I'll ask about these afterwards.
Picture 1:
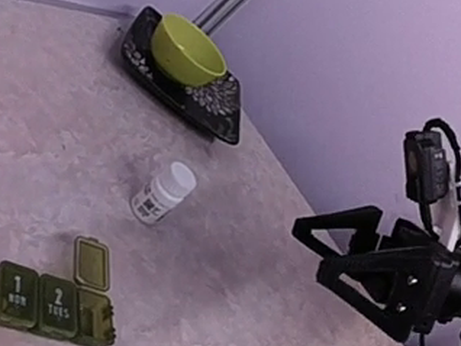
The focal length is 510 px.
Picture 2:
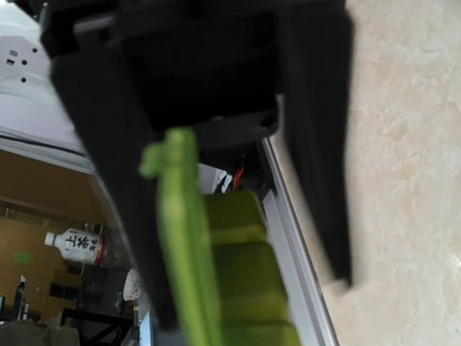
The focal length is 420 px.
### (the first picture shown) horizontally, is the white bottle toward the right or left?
left

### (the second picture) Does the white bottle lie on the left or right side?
left

